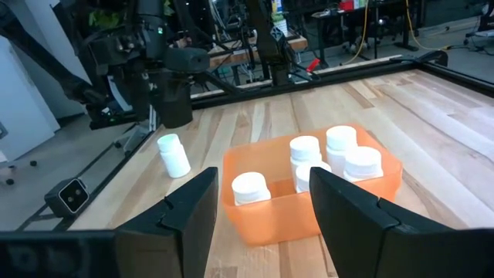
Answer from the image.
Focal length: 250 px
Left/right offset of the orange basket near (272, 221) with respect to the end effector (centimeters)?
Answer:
1.5 cm to the right.
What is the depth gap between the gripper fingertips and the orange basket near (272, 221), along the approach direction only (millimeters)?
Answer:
Approx. 112 mm.
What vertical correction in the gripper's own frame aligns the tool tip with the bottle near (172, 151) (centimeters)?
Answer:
11.5 cm down.
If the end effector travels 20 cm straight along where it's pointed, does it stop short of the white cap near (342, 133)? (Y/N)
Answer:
N.
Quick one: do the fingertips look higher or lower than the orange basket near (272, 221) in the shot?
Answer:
Higher.
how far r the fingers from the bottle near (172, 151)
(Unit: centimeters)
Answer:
Approx. 34.4 cm.
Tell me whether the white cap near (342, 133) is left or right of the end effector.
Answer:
Right.
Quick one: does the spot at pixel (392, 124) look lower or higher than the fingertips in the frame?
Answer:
Higher.
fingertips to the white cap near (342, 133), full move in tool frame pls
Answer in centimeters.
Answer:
9.4 cm to the right, 3.6 cm down, 16.3 cm forward.
